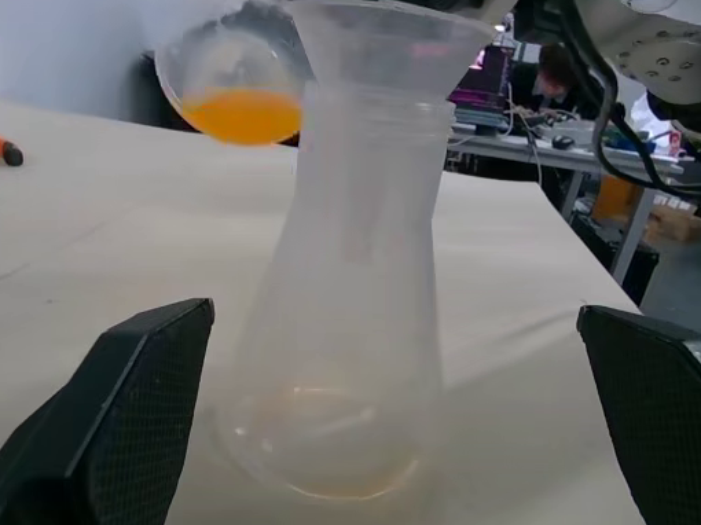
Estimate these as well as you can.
(1) Which of point (309, 483) or point (191, 318) is the shorter distance from the camera?
Solution: Point (191, 318), it seems.
(2) Distance from point (161, 338) to point (216, 423)? A rough figure will do.
Solution: Estimated: 0.14 metres.
(3) Is point (118, 418) farther from the camera than point (52, 257)?
Solution: No.
(4) Does point (216, 423) appear deeper in the image than point (653, 511)?
Solution: Yes.
(5) What's the 3D distance point (118, 418) to point (191, 318)? A rough figure will do.
Solution: They're about 0.03 metres apart.
(6) Need depth of point (161, 338) from the camera. A rough figure will do.
Solution: 0.08 metres from the camera.
